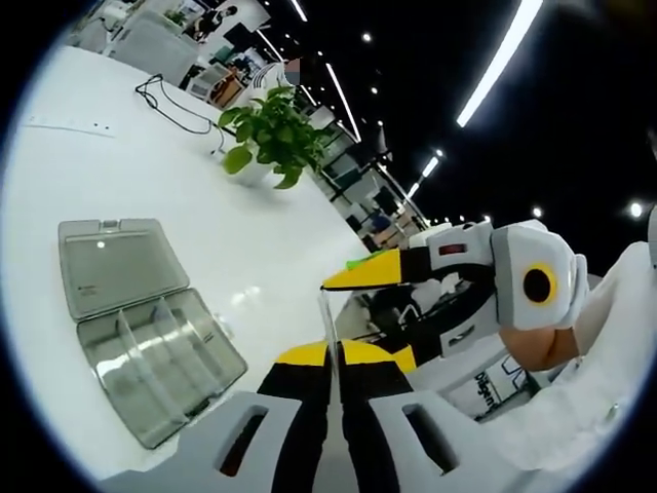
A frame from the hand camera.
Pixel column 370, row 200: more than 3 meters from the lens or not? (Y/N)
Y
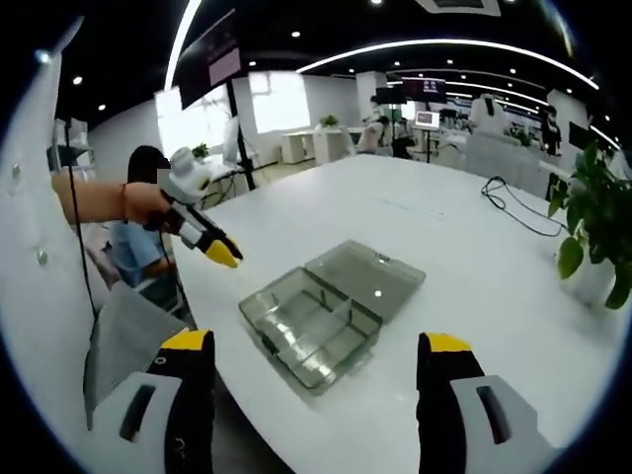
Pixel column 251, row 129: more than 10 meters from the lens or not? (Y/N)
N
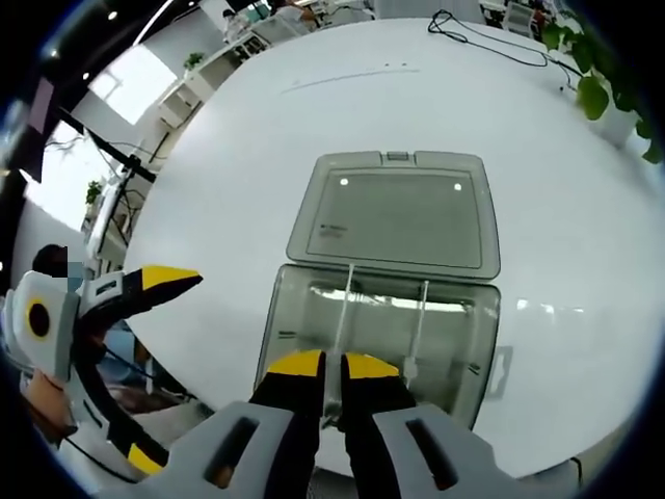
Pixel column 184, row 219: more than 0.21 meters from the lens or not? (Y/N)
Y
